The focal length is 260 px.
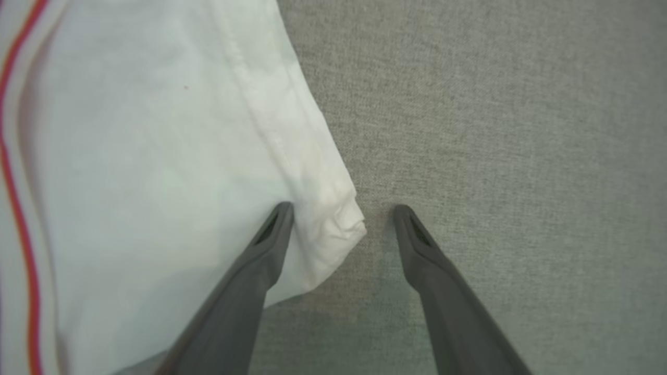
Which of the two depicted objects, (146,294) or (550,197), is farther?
(550,197)

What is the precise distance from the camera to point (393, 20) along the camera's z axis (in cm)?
9.9

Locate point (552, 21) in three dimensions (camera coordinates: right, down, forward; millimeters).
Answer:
(104, -78, 114)

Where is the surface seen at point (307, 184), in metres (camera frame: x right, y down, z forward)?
(-0.009, -0.001, 0.092)

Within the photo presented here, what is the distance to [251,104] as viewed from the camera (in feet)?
0.286

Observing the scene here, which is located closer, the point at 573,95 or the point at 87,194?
the point at 87,194

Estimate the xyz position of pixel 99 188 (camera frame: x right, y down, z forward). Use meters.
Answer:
(-0.077, 0.001, 0.082)

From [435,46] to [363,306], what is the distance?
0.355 ft

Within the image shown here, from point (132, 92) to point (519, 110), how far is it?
0.494 ft

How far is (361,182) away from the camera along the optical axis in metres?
0.097

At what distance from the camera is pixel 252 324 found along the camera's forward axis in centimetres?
7.2

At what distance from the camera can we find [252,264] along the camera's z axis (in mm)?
75

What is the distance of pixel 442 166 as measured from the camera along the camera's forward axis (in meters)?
0.103

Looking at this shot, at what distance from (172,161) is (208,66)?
1.35 inches

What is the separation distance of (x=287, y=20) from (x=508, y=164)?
10.7 cm

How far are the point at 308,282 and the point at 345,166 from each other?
0.046 metres

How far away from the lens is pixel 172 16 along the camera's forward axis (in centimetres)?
8.4

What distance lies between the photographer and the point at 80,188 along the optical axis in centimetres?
8.1

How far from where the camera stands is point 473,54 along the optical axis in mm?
105

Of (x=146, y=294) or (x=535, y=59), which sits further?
(x=535, y=59)

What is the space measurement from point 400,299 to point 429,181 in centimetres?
4.9
